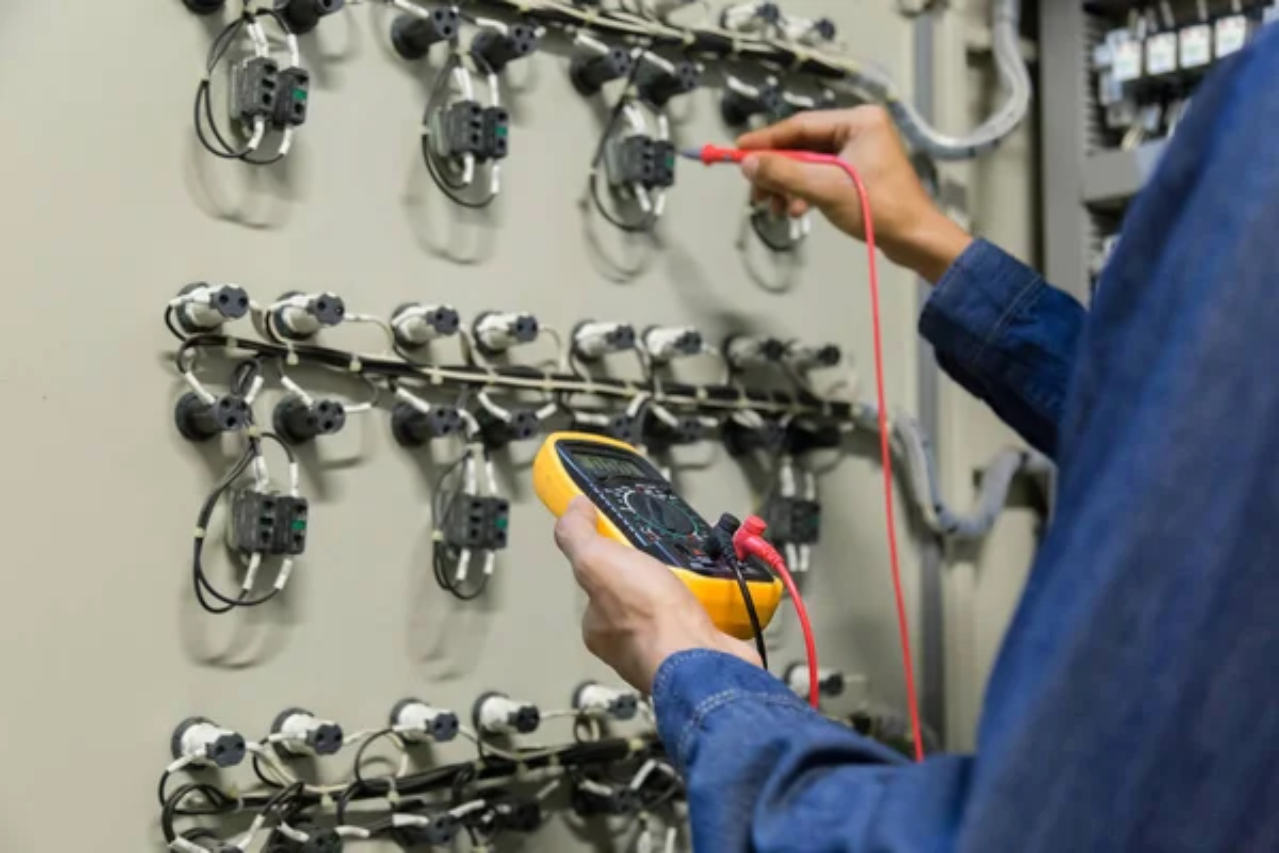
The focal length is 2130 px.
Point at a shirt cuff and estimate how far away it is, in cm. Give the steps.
Pixel: (708, 691)
Endpoints: (655, 706), (776, 679)
Size in the image = √((776 − 655)² + (706 − 679)²) = 124 px
Physical size ≈ 9.0 cm
Distance from the camera = focal length × physical size / size in the image = 2130 × 9.0 / 124 = 154.6 cm
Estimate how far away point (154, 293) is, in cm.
198.8
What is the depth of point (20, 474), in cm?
189.8
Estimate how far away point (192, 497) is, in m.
2.001
